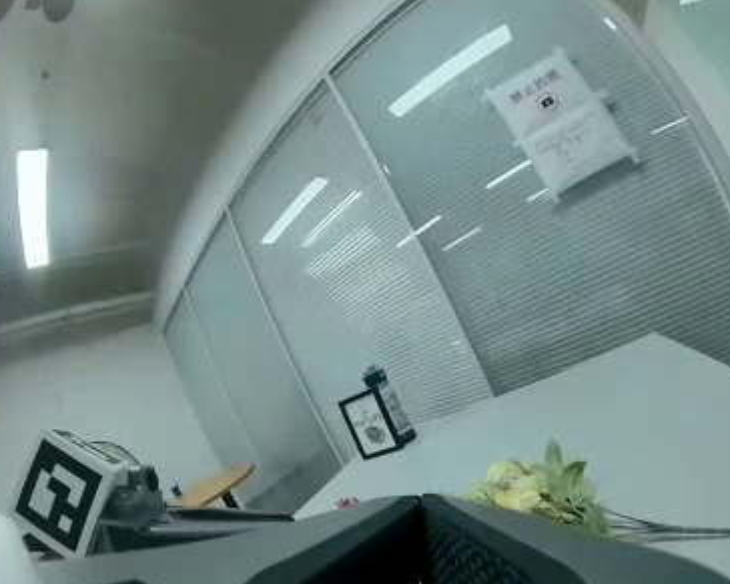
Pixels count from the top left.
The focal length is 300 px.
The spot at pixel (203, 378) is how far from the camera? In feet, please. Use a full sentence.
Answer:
Measured from the camera, the spot at pixel (203, 378) is 9.5 ft away.
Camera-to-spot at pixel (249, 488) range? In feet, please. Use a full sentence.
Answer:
Along the camera's viewing axis, the spot at pixel (249, 488) is 9.1 ft out.
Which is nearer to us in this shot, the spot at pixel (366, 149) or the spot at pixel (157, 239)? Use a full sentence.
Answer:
In this photo, of the spot at pixel (366, 149) and the spot at pixel (157, 239), the one closer to the camera is the spot at pixel (366, 149).
